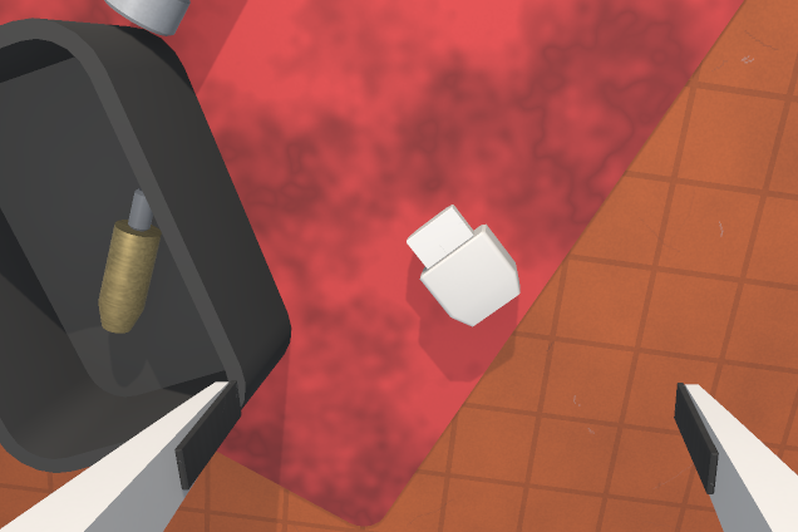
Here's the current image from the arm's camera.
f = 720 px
- Should you shift left or right to be lined up with the plug at <128, 267>?
- Left
- Measure the sideways offset of the tray at <60, 235> from the jaws.
- 117 millimeters to the left
- to get to the spot at <354, 55>, which way does the gripper go and how far on each axis
- 31 millimeters to the left; 60 millimeters up; 78 millimeters forward
- Looking down the gripper's axis, how far ahead of the tips is the plug at <128, 267>?
- About 62 millimeters
- Distance from the jaw tips to the plug at <464, 266> along the approach axis?
- About 65 millimeters
